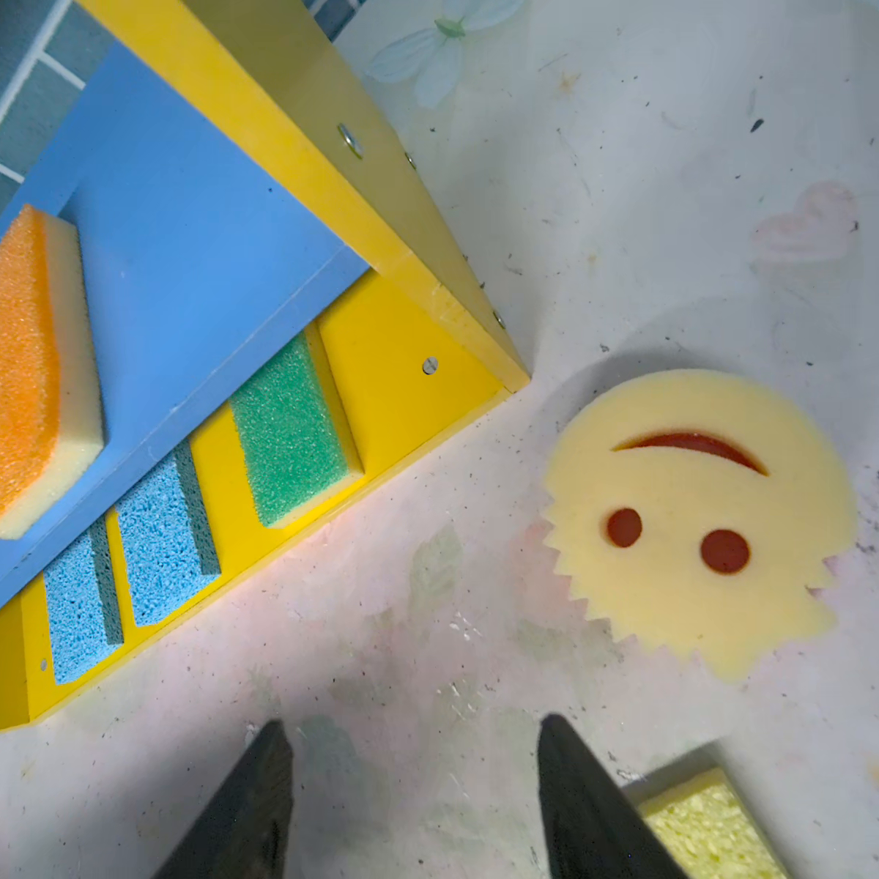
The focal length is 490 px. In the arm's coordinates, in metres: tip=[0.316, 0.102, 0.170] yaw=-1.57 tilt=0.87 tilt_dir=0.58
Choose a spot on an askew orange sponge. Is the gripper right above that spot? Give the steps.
Askew orange sponge: at (26, 364)
Where the gripper would land: (591, 648)
Error right in the image ≈ -0.161 m
Error up in the image ≈ 0.105 m
Image right, in the arm's axes = (cos(yaw), sin(yaw)) = (cos(-1.57), sin(-1.57)) = (0.001, -1.000)
Image up, in the arm's axes = (-sin(yaw), cos(yaw)) = (1.000, 0.001)
Move = error right * image right + error up * image up = -0.161 * (0.001, -1.000) + 0.105 * (1.000, 0.001) = (0.105, 0.161) m
Target = tip + move = (0.316, 0.102) + (0.105, 0.161) = (0.421, 0.263) m
Distance to move = sqrt(0.105^2 + 0.161^2) = 0.192 m
Lined up (within 0.02 m)? 0.192 >= 0.02, so no
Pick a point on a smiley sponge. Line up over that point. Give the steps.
Smiley sponge: at (699, 514)
Where the gripper would land: (591, 648)
Error right in the image ≈ 0.051 m
Error up in the image ≈ 0.050 m
Image right, in the arm's axes = (cos(yaw), sin(yaw)) = (cos(-1.57), sin(-1.57)) = (0.001, -1.000)
Image up, in the arm's axes = (-sin(yaw), cos(yaw)) = (1.000, 0.001)
Move = error right * image right + error up * image up = 0.051 * (0.001, -1.000) + 0.050 * (1.000, 0.001) = (0.050, -0.051) m
Target = tip + move = (0.316, 0.102) + (0.050, -0.051) = (0.366, 0.051) m
Distance to move = sqrt(0.050^2 + (-0.051)^2) = 0.071 m
Already lined up (within 0.02 m)? 0.071 >= 0.02, so no
